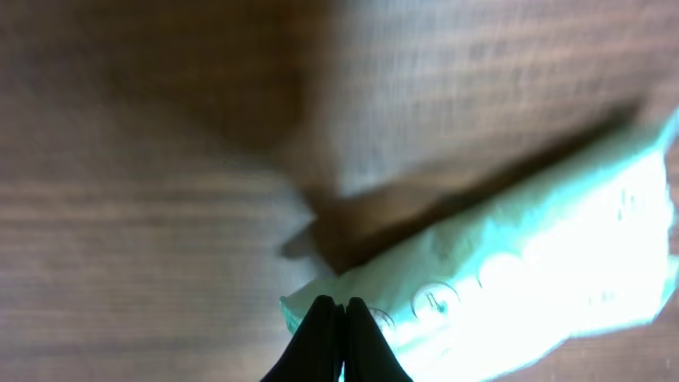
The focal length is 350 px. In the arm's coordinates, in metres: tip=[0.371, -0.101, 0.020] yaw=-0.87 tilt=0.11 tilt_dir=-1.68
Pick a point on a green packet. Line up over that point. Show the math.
Green packet: pixel (543, 270)
Spot straight below the gripper: (331, 248)
Gap right in the image ~ 0.067 m
Gap up in the image ~ 0.001 m
Image right, in the arm's axes = (cos(yaw), sin(yaw)) = (cos(-0.87), sin(-0.87)) = (0.645, -0.764)
Image up, in the arm's axes = (-sin(yaw), cos(yaw)) = (0.764, 0.645)
Move = gap right * image right + gap up * image up = 0.067 * (0.645, -0.764) + 0.001 * (0.764, 0.645) = (0.044, -0.051) m
Goal = tip + move = (0.371, -0.101) + (0.044, -0.051) = (0.415, -0.152) m
Length of the move = sqrt(0.044**2 + (-0.051)**2) = 0.067 m
Already lined up (within 0.02 m)? 0.067 >= 0.02, so no
